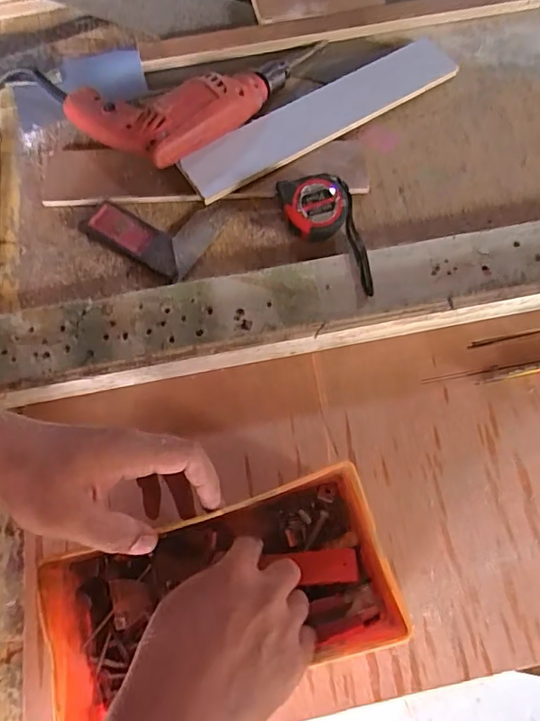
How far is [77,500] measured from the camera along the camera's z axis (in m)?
0.344

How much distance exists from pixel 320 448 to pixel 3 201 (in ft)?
1.431

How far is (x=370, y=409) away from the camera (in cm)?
48.9

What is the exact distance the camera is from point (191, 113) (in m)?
0.534

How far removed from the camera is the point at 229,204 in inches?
22.44

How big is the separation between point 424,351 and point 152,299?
0.271 m

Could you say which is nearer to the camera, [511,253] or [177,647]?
[177,647]

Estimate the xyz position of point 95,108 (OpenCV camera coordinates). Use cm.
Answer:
(-19.3, -28.0, 55.9)

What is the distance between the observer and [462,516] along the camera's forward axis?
459 millimetres

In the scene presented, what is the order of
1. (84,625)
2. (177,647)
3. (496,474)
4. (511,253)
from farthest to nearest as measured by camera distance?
(511,253)
(496,474)
(84,625)
(177,647)

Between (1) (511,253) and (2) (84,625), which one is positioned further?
(1) (511,253)

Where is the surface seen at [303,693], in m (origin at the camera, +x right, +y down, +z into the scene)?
(0.026, 0.253, 0.426)

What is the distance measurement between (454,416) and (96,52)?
61.4 cm

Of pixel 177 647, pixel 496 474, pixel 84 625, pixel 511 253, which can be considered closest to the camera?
pixel 177 647

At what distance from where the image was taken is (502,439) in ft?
1.590

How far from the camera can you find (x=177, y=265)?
1.755ft

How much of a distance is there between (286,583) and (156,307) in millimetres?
280

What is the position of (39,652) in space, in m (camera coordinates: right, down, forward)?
(-0.184, 0.231, 0.442)

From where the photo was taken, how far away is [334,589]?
0.417m

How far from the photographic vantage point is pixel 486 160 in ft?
1.916

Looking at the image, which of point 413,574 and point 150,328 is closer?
point 413,574

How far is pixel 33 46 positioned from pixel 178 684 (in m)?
0.713

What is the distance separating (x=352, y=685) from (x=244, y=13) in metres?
0.735
